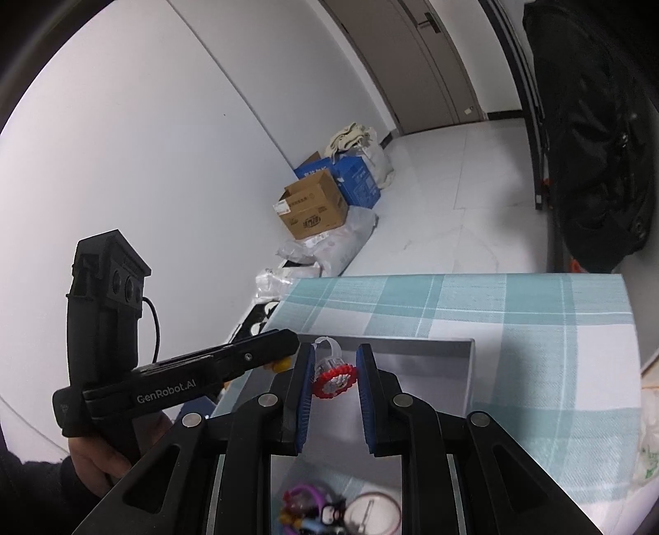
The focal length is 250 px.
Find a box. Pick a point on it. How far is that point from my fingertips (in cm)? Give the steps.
Where the fingertips would meet: pixel (338, 355), depth ≈ 12.9 cm
Box: pixel (312, 207), depth ≈ 105.8 cm
Ahead = object depth - fingertip depth = 105.8 - 12.9 = 92.9 cm
Right of the fingertips ≈ -10.4 cm
Down from the fingertips ≈ -37.4 cm
Straight-line distance = sqrt(ahead^2 + right^2 + down^2) = sqrt(92.9^2 + (-10.4)^2 + (-37.4)^2) = 100.7 cm
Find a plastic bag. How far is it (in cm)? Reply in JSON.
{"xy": [335, 247], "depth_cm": 104.4}
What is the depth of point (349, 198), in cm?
121.7
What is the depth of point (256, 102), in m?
1.021
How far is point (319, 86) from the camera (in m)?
1.363
